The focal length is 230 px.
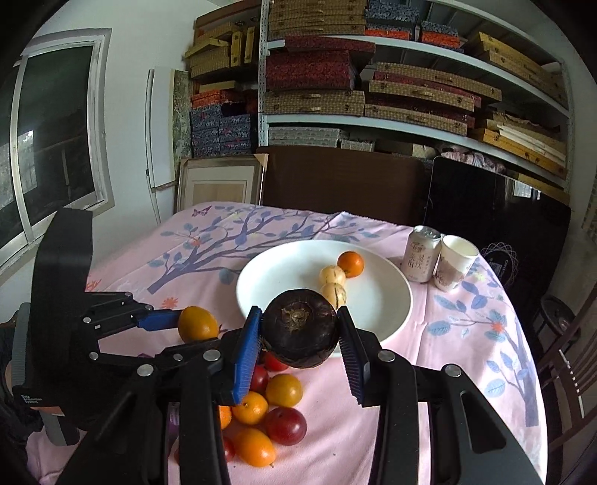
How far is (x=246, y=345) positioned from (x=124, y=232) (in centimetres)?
148.9

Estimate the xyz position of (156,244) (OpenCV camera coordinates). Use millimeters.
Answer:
(-345, -23, 476)

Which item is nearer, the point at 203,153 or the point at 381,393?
the point at 381,393

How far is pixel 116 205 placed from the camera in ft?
3.365

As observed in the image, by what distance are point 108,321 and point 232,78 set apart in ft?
5.759

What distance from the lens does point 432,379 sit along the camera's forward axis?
6.6 centimetres

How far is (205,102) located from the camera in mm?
1235

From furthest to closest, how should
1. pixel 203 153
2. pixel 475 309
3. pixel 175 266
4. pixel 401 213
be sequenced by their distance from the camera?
1. pixel 203 153
2. pixel 401 213
3. pixel 175 266
4. pixel 475 309

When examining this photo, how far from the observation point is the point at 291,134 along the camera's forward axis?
1.146 meters

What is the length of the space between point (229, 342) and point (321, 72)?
1.156 metres

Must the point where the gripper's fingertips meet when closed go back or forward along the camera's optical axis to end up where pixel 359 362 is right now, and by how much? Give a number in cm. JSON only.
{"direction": "back", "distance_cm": 5.3}

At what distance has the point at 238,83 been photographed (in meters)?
1.291

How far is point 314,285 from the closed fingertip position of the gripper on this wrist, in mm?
239

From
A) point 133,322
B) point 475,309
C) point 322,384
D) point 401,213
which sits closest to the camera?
point 133,322

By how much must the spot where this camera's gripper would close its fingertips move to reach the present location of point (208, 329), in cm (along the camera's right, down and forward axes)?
(-7.7, 2.5, 4.2)

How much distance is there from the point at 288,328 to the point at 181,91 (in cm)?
174.5

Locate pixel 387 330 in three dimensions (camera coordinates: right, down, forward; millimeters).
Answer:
(110, 95, 263)

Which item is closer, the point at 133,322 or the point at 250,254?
the point at 133,322

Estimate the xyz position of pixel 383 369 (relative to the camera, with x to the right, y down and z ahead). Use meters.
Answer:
(0.030, 0.041, 0.071)

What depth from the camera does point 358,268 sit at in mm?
364

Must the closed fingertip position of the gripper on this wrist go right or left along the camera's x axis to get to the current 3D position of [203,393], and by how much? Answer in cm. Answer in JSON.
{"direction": "left", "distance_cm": 3.1}

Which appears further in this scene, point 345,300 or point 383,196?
point 383,196

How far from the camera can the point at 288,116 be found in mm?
1068

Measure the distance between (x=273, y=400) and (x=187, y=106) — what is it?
5.792ft

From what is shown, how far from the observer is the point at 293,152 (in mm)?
1148

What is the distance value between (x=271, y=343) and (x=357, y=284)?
0.945 feet

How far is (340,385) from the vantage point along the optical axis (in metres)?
0.223
